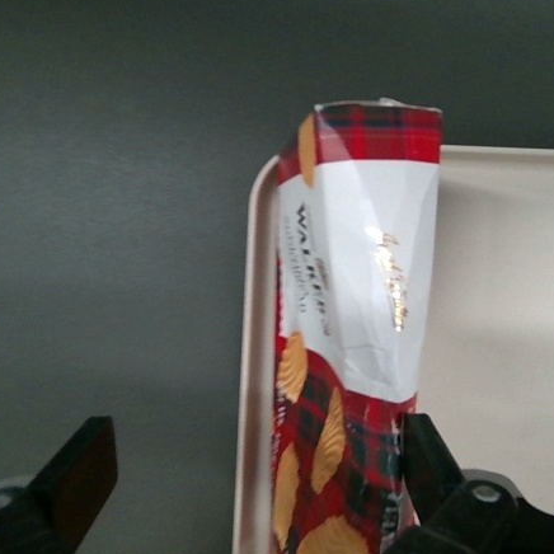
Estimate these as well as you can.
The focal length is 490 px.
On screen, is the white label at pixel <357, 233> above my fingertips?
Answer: Yes.
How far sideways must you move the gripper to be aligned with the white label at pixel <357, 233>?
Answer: About 3.1cm to the right.
